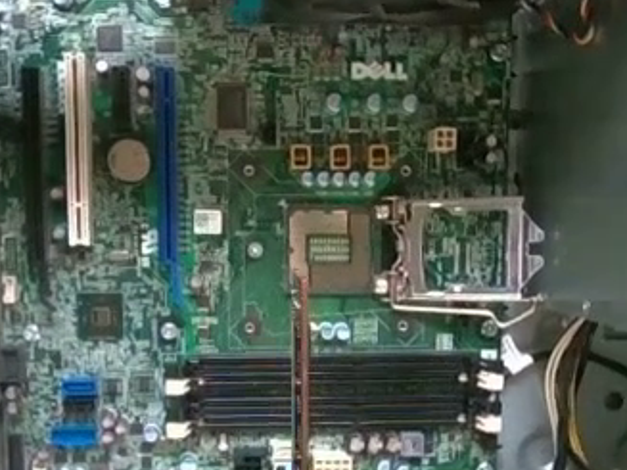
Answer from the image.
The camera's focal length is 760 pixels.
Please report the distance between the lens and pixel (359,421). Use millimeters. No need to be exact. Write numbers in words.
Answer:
Three hundred sixty-eight millimetres
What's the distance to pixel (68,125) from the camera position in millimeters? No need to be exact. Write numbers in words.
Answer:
Three hundred thirty-nine millimetres
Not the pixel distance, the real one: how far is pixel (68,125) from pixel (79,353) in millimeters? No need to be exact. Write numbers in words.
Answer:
One hundred eight millimetres
